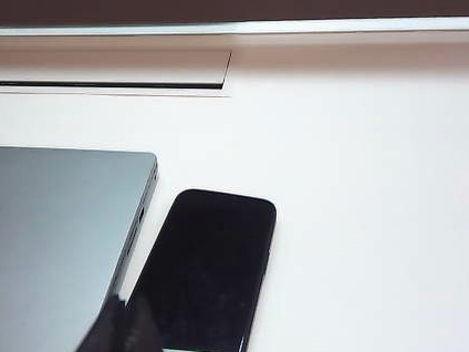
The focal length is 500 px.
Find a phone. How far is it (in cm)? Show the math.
Pixel: (200, 278)
Opposite edges: (140, 275), (255, 302)
Apparent size = √((255 - 140)² + (302 - 275)²) = 118 px
Real size ≈ 7.9 cm
Distance from the camera = focal length × real size / apparent size = 500 × 7.9 / 118 = 33.5 cm
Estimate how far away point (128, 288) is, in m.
0.345
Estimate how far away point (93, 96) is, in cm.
56.9
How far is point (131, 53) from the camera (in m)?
0.649
